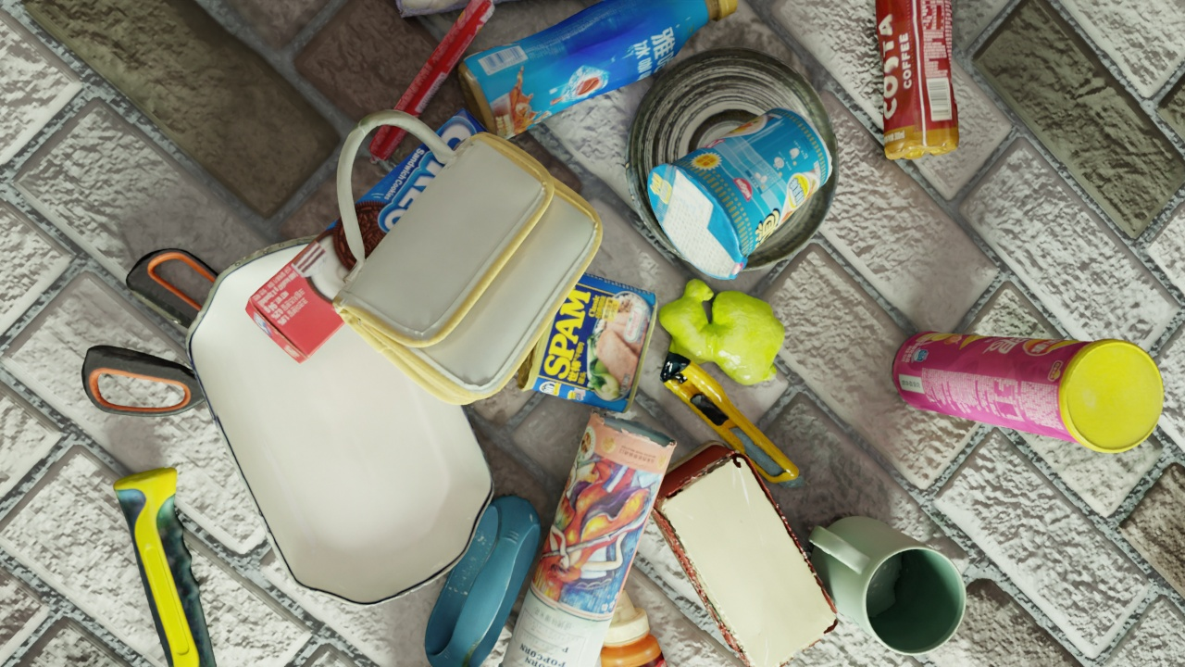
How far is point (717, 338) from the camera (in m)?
0.669
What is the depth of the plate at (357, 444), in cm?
61.7
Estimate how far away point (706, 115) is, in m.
0.672
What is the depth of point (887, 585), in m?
0.632
